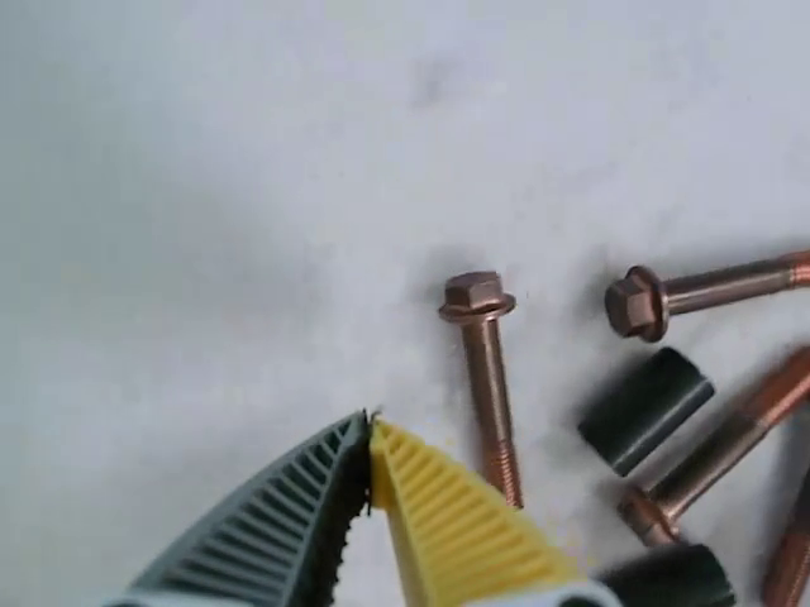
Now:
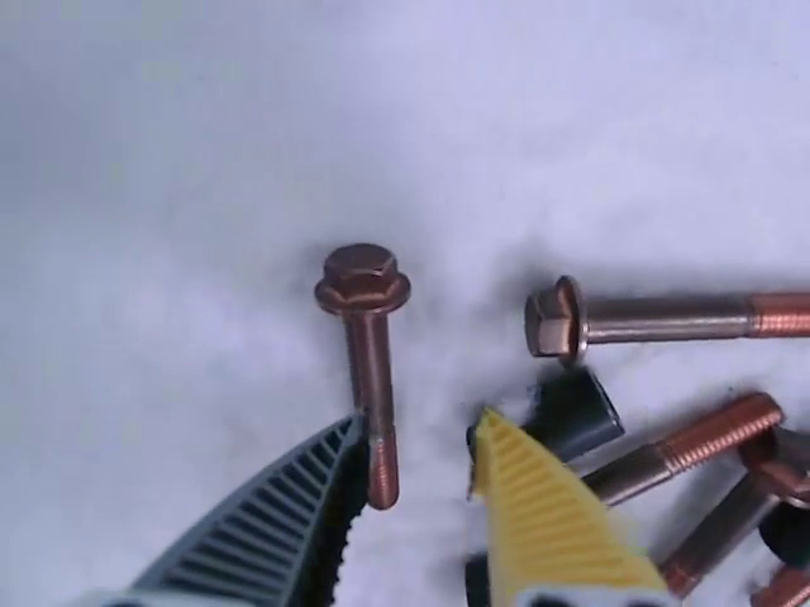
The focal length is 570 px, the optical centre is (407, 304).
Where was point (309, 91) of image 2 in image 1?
[412, 147]
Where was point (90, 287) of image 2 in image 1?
[238, 348]
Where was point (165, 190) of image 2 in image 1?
[302, 248]
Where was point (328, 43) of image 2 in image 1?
[424, 109]
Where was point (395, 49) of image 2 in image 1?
[474, 104]
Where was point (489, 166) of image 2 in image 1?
[559, 177]
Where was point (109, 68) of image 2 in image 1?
[257, 159]
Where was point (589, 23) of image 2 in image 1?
[612, 59]
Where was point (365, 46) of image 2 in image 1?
[451, 105]
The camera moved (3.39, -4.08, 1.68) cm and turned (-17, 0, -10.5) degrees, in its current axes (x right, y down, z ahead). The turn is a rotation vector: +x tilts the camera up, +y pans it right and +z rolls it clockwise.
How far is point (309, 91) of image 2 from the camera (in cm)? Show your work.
Match in image 1: (412, 147)
Lens distortion: small
With the camera's turn undone = (412, 147) rotated by (17, 0, 10.5) degrees = (462, -52)
Shift in x = 462 - 309 = 153 px
Pixels from centre = 462 - 407 = 55 px
Depth = (focal length · move right - pixels from centre · move ahead) / shift = (570 · 3.39 - 55 · 1.68) / 153 = (1932.3 - 92.4) / 153 = 1839.9 / 153 = 12.0 cm
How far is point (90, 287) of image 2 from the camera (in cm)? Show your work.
Match in image 1: (238, 348)
Lens distortion: small
With the camera's turn undone = (238, 348) rotated by (17, 0, 10.5) degrees = (243, 145)
Shift in x = 243 - 90 = 153 px
Pixels from centre = 243 - 407 = -164 px
Depth = (focal length · move right - pixels from centre · move ahead) / shift = (570 · 3.39 - (-164) · 1.68) / 153 = (1932.3 - (-275.52)) / 153 = 2207.82 / 153 = 14.4 cm
